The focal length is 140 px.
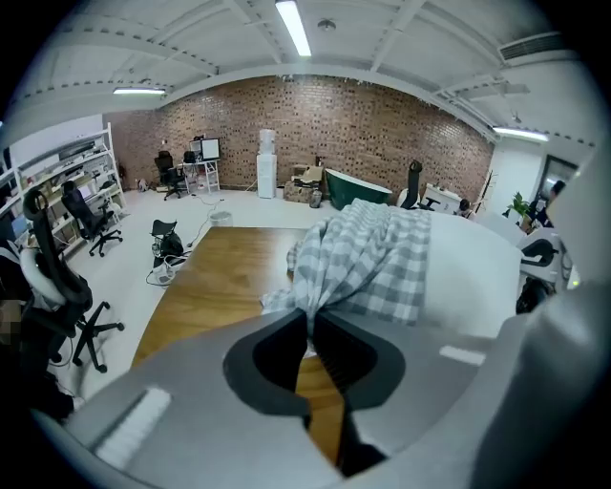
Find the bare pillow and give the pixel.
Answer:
(478, 277)

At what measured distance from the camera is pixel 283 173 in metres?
2.80

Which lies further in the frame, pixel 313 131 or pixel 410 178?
pixel 313 131

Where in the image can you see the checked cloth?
[368, 257]

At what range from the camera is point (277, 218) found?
6.893 ft

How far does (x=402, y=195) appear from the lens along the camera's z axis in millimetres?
2502

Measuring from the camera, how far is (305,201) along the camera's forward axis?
266.7 cm

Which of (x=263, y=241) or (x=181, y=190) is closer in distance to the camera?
(x=263, y=241)

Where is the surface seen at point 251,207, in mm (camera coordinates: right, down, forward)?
(-929, -540, 2317)

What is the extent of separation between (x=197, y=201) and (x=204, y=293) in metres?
2.96

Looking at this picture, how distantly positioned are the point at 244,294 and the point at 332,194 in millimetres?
2502

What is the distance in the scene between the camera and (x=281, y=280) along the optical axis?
0.32 meters

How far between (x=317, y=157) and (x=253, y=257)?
8.854 feet

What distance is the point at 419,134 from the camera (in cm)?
203.9

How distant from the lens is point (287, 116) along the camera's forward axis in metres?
2.19

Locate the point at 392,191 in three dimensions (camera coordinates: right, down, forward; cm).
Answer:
(185.1, -103.8, 275.2)

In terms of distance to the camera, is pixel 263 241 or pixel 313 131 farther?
pixel 313 131

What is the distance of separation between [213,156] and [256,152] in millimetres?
910

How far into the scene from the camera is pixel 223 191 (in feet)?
9.45
